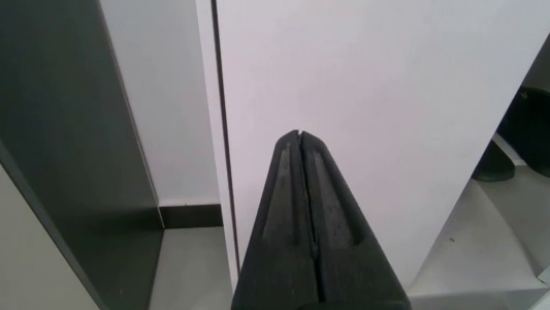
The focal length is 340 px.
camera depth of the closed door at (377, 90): 27.0 centimeters
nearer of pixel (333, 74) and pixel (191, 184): pixel (333, 74)
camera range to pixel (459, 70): 26.6 centimeters
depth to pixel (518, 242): 58.7 centimeters
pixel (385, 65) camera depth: 25.6 centimeters
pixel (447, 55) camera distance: 25.5 centimeters
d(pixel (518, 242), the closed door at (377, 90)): 51.1 centimeters
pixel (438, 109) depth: 28.8 centimeters
